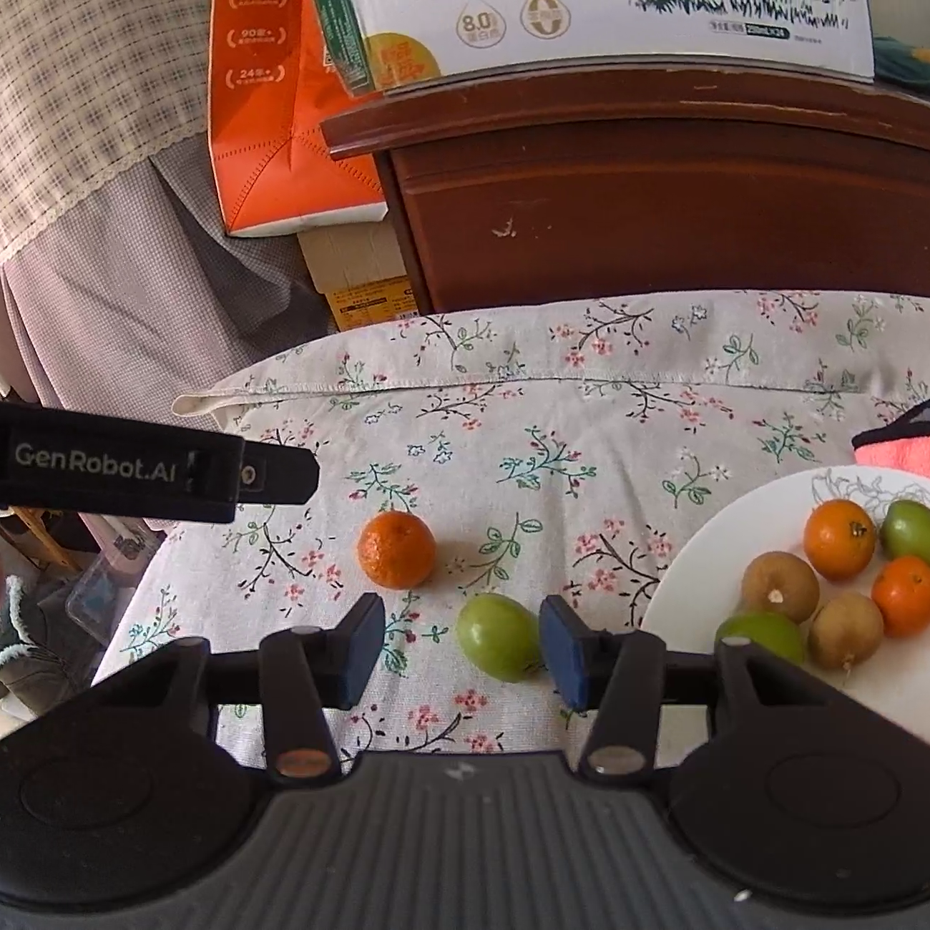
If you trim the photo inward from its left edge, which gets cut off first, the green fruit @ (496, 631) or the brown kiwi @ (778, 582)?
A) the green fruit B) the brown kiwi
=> A
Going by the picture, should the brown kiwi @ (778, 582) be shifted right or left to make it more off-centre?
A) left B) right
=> B
